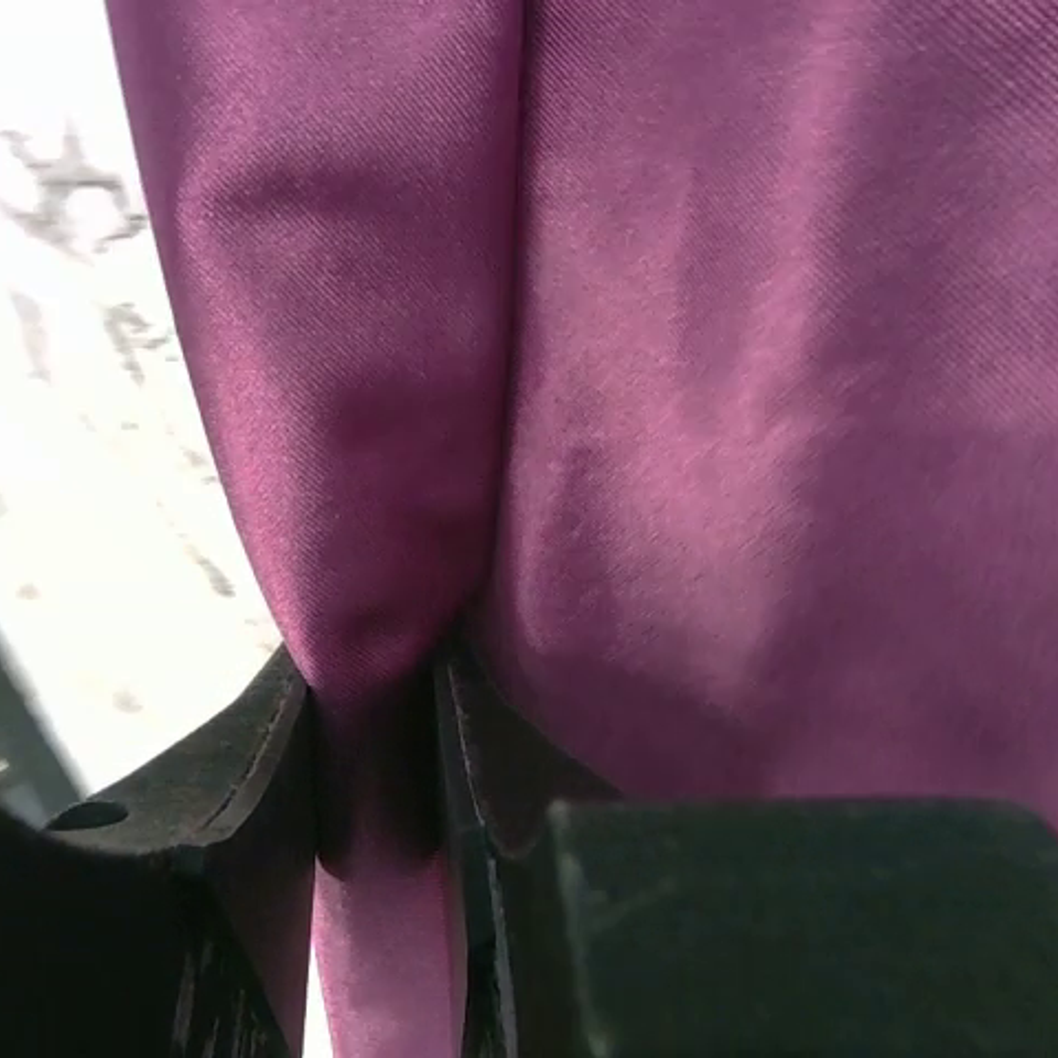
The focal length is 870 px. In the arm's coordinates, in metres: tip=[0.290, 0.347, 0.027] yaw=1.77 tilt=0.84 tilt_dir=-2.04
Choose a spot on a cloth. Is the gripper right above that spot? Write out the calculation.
Cloth: pixel (664, 340)
Spot straight below the gripper: (417, 628)
Error right in the image ≈ 0.044 m
Error up in the image ≈ 0.056 m
Image right, in the arm's axes = (cos(yaw), sin(yaw)) = (cos(1.77), sin(1.77)) = (-0.198, 0.980)
Image up, in the arm's axes = (-sin(yaw), cos(yaw)) = (-0.980, -0.198)
Move = error right · image right + error up · image up = 0.044 · (-0.198, 0.980) + 0.056 · (-0.980, -0.198) = (-0.064, 0.032) m
Target = tip + move = (0.290, 0.347) + (-0.064, 0.032) = (0.226, 0.379) m
Distance to move = √((-0.064)² + 0.032²) = 0.072 m
Lined up (within 0.02 m)? 0.072 ≥ 0.02, so no
